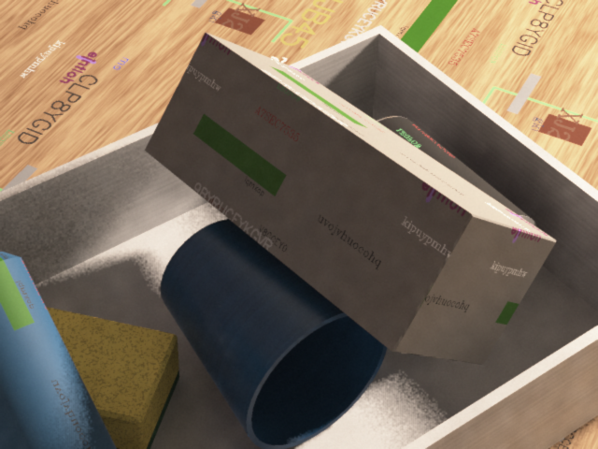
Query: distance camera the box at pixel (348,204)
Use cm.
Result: 62.8
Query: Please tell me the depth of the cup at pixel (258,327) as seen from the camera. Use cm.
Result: 63.6
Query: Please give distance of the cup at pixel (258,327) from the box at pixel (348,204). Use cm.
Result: 7.3
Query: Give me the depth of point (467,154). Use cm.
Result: 79.7
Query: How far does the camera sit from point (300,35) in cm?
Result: 94.3
